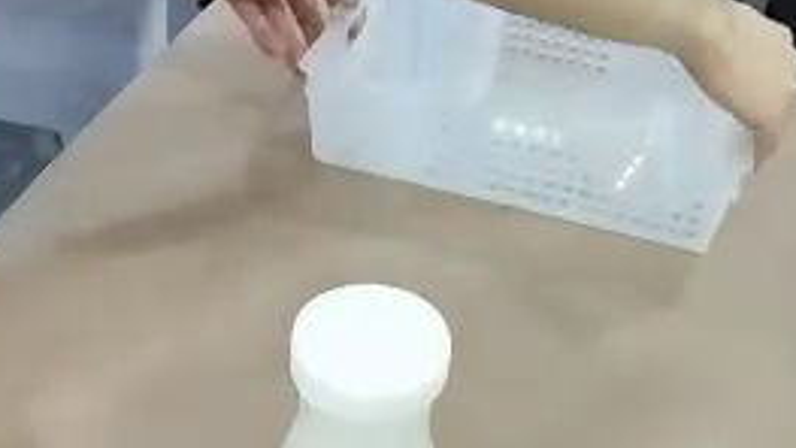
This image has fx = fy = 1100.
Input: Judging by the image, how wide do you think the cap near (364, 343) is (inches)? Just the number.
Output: 2.0
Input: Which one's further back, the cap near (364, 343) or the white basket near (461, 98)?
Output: white basket
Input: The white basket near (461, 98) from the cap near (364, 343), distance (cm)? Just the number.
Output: 33.9
